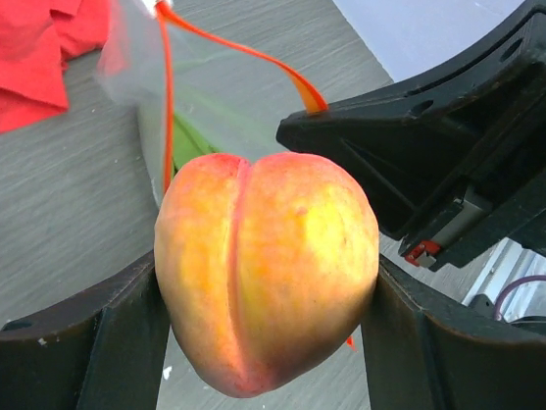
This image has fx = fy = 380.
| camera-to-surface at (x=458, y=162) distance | 5.6 inches. |
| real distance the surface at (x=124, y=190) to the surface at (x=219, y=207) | 11.6 inches. |
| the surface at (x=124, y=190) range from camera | 14.4 inches. |
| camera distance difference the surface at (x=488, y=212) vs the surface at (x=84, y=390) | 2.5 inches. |
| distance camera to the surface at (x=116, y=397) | 3.3 inches. |
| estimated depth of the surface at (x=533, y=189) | 4.6 inches. |
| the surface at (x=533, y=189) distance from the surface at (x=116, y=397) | 5.1 inches. |
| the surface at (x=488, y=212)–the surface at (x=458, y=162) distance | 0.9 inches. |
